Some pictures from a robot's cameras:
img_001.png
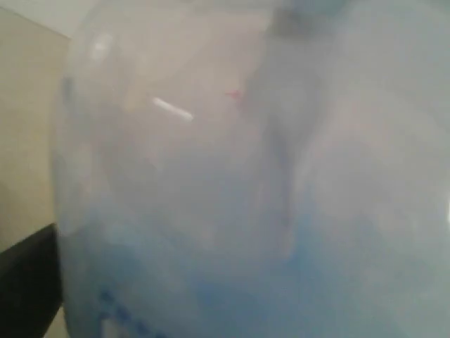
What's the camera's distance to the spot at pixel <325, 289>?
8 cm.
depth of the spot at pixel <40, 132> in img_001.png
34 cm.
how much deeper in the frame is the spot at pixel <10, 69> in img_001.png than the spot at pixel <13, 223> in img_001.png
23 cm.
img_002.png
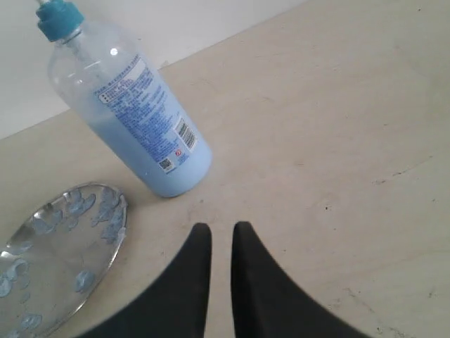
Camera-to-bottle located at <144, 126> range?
33 cm.
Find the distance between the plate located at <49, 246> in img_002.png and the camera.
44 cm.
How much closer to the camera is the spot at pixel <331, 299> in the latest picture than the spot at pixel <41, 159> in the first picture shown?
6 cm.
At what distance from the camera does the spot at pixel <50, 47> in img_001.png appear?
57 cm.
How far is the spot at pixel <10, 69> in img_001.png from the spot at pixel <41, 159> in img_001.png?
23 cm.
